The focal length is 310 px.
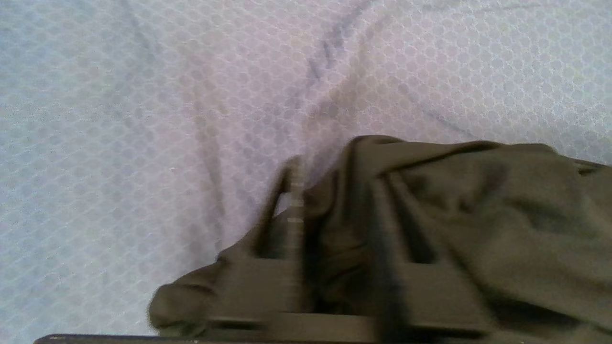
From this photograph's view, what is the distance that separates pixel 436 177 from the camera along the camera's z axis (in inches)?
4.25
